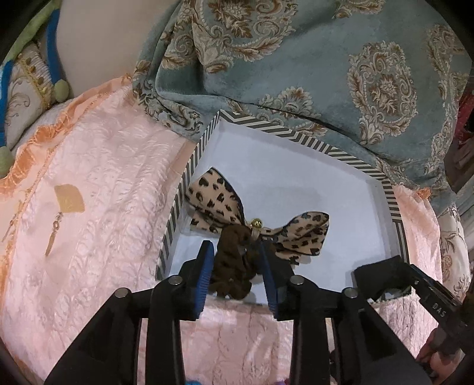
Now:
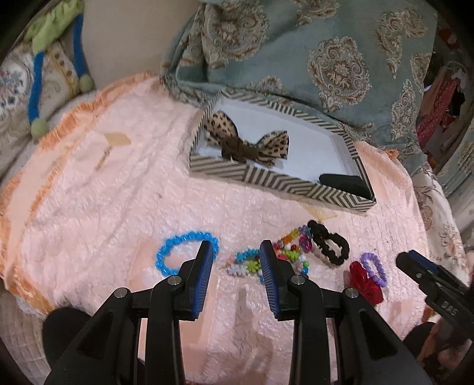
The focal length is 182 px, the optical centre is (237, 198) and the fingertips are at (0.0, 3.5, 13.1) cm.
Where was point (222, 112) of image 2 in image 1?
[218, 171]
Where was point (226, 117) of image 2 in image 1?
[225, 182]
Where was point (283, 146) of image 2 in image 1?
[318, 236]
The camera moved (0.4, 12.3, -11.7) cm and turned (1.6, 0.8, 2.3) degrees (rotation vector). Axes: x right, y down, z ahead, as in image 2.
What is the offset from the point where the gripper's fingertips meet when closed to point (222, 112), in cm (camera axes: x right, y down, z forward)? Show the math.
Same point in image 1: (218, 171)
Lens distortion: too large to triangulate
Depth by eye ≈ 27.3 cm
Right of the camera ≈ -2.3 cm
Down from the camera ≈ -14.1 cm
From the fingertips = (right, down, depth) - fingertips = (-2.3, -14.1, 27.3) - (0.0, 3.5, 13.1) = (-2.3, -17.6, 14.2) cm
Between the fingers? no
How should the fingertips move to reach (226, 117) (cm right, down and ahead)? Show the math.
Same point in image 1: (225, 182)
Lens distortion: too large to triangulate
Depth by eye ≈ 27.5 cm
Right of the camera ≈ -1.7 cm
Down from the camera ≈ -13.2 cm
From the fingertips = (right, down, depth) - fingertips = (-1.7, -13.2, 27.5) - (0.0, 3.5, 13.1) = (-1.7, -16.7, 14.4) cm
Between the fingers? no
